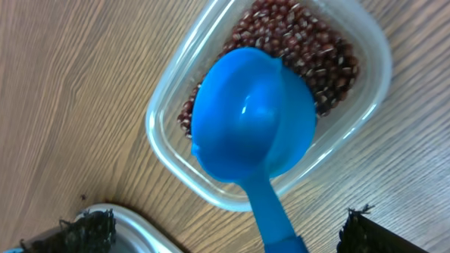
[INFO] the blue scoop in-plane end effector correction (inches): right: 0.6, up: 0.2
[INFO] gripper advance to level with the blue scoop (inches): 3.9
